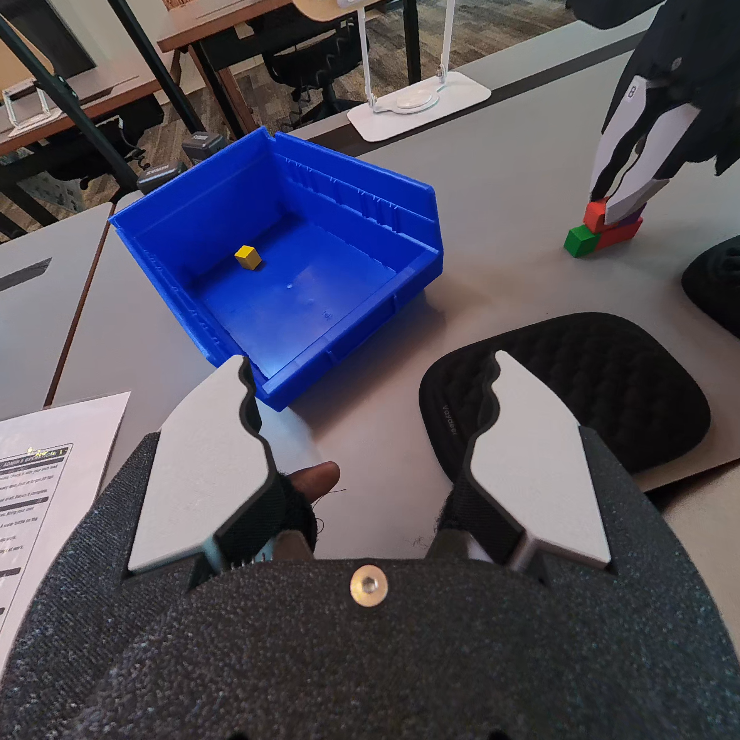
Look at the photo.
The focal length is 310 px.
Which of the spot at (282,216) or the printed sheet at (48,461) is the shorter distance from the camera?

Between the printed sheet at (48,461) and the spot at (282,216), the nearer to the camera turns out to be the printed sheet at (48,461).

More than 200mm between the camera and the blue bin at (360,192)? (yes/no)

Yes

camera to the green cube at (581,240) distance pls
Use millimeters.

The z-distance from the camera to the green cube at (581,240) is 293mm.

